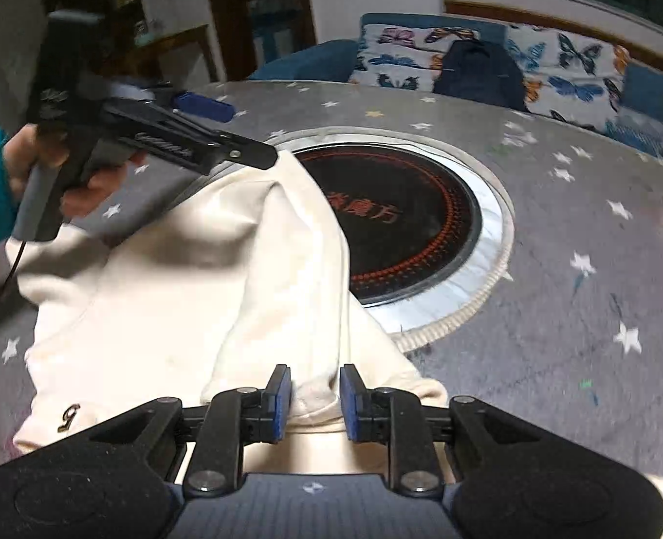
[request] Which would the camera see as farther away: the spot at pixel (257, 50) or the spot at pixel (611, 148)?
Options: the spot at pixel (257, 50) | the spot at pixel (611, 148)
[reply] the spot at pixel (257, 50)
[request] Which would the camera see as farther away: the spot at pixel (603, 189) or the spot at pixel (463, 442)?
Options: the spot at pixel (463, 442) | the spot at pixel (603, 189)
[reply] the spot at pixel (603, 189)
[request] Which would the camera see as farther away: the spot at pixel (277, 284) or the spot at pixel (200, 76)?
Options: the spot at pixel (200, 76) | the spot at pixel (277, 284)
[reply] the spot at pixel (200, 76)
